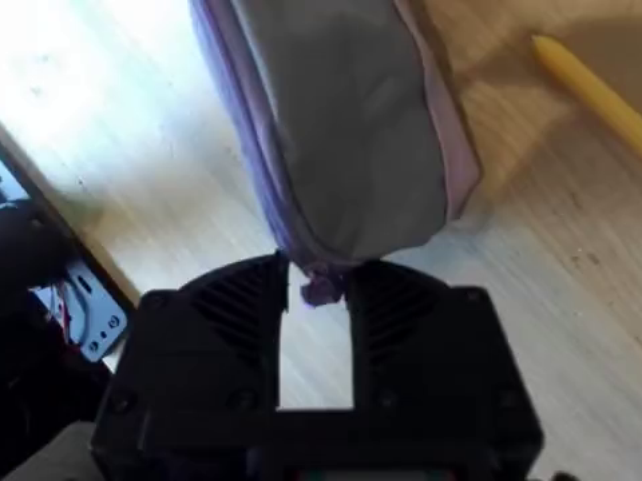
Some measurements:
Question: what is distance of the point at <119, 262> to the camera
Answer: 0.349 m

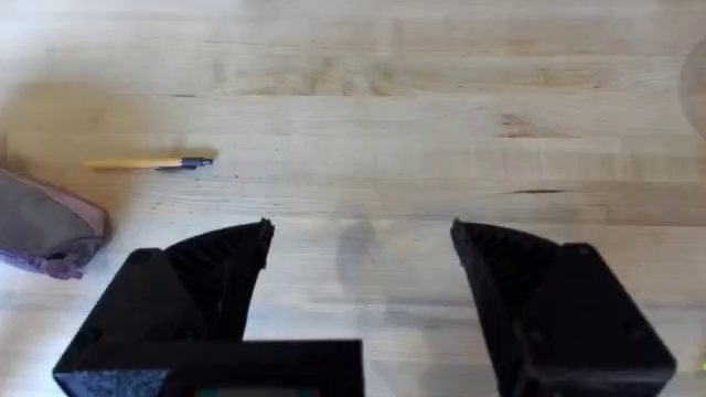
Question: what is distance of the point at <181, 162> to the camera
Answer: 0.448 m

